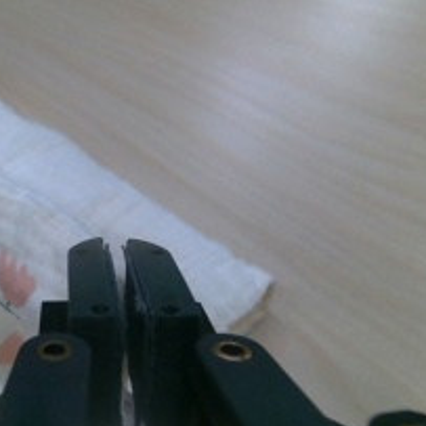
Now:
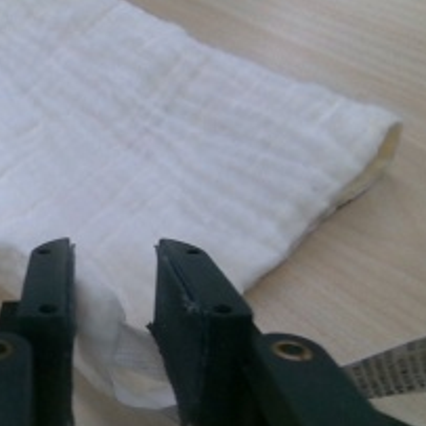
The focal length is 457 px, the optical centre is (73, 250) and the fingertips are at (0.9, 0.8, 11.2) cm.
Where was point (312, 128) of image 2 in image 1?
[218, 269]
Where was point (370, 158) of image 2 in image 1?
[257, 300]
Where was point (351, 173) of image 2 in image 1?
[245, 308]
